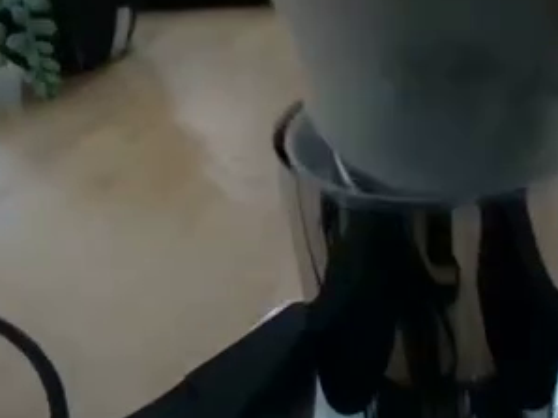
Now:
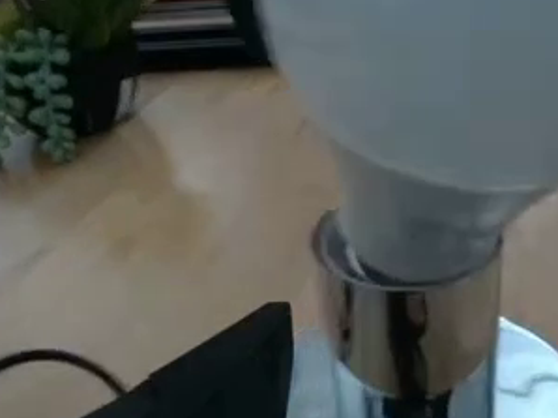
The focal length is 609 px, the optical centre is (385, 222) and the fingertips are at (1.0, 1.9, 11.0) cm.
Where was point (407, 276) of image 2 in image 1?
[417, 184]
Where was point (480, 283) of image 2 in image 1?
[544, 206]
